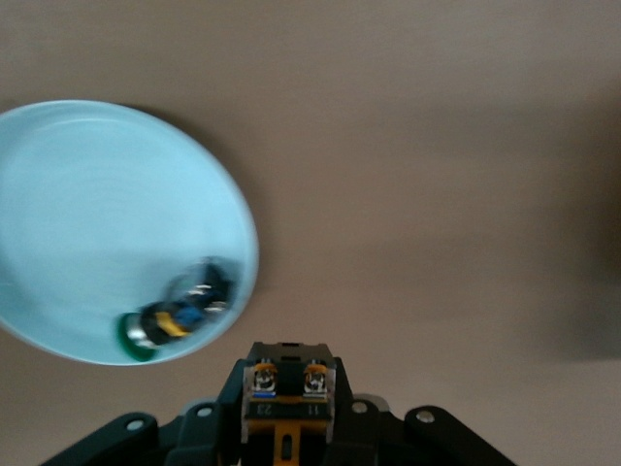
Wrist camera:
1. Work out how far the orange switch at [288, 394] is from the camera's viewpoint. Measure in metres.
Maybe 0.109 metres.
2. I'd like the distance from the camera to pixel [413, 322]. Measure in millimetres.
It's 311 millimetres away.
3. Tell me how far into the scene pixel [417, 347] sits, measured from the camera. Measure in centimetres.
32.2 centimetres or so.
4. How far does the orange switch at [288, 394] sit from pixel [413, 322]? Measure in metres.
roughly 0.222 metres
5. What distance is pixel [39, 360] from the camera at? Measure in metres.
The depth is 0.290 metres.
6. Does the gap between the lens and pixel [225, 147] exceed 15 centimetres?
yes
